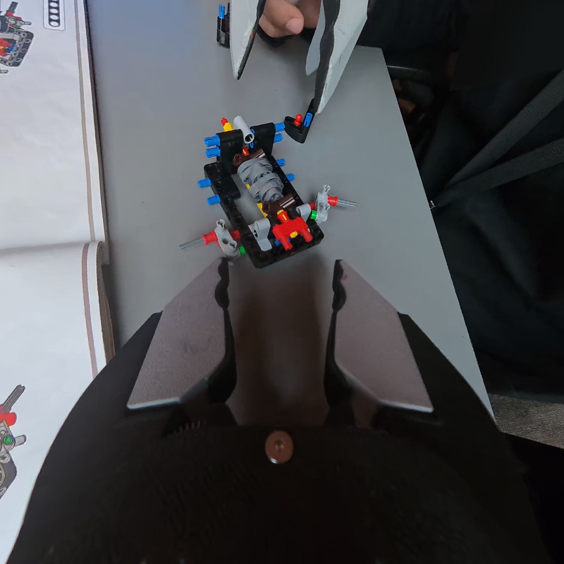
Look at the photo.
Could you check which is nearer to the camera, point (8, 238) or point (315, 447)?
Point (315, 447)
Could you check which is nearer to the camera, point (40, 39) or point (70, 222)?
Point (70, 222)
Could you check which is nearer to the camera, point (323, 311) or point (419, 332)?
Point (419, 332)
